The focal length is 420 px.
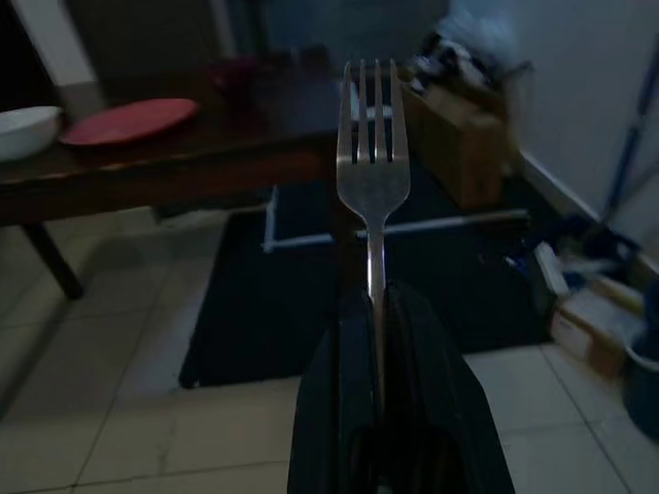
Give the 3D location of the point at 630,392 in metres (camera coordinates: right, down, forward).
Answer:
(0.593, 0.298, 0.823)

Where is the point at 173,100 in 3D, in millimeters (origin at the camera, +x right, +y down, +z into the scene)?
(-293, -264, 773)

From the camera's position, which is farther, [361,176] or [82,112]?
[82,112]

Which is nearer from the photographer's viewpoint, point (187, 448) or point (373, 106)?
point (373, 106)

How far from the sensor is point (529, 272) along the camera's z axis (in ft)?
3.823

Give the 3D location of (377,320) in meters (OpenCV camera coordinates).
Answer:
(0.010, 0.017, 0.092)

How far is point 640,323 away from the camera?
0.866 meters

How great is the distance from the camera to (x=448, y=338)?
0.268ft

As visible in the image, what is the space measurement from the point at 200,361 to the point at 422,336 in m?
1.115

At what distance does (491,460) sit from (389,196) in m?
0.076

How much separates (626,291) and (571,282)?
0.530 ft

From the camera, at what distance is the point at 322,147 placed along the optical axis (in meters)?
0.543

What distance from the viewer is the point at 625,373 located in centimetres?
85.2

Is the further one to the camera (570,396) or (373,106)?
(570,396)

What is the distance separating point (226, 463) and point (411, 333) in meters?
0.923

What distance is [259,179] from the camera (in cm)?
56.3

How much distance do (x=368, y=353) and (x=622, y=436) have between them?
983 millimetres

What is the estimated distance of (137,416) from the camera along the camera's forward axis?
0.983 meters

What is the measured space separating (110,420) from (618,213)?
1.408 meters

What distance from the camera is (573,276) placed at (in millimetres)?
1106

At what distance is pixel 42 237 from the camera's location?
1247 mm
